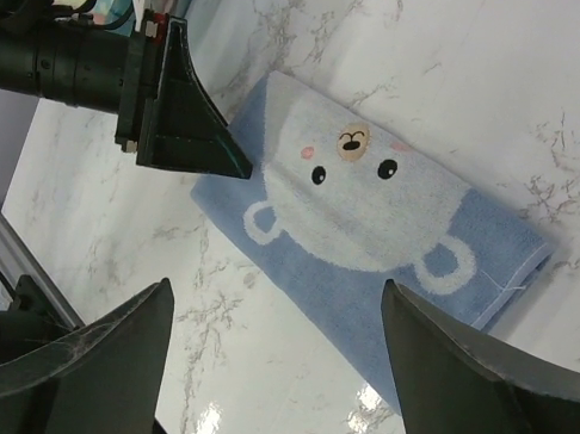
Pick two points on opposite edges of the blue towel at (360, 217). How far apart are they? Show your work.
Actual span ≈ 13.5 cm
Edges: (285, 293), (423, 155)
Apparent span = √((423 − 285)² + (293 − 155)²) = 195 px
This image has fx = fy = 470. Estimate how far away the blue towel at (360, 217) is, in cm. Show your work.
Distance from the camera = focal length × actual span / apparent span = 470 × 13.5 / 195 = 32.5 cm
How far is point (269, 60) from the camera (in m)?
0.409
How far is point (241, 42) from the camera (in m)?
0.434
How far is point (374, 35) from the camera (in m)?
0.346
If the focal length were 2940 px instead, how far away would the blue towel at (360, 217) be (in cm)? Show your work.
Distance from the camera = focal length × actual span / apparent span = 2940 × 13.5 / 195 = 203.5 cm
